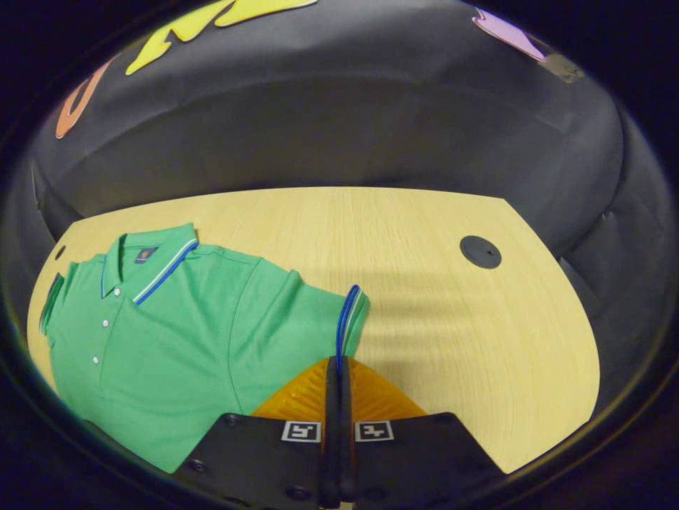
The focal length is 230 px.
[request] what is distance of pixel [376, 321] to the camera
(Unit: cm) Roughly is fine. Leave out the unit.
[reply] 16
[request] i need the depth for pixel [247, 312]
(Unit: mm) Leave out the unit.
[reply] 168
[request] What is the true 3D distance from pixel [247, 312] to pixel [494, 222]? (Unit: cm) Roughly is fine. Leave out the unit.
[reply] 34
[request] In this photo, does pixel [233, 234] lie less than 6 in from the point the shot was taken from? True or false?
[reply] False
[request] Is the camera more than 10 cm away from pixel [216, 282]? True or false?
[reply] True
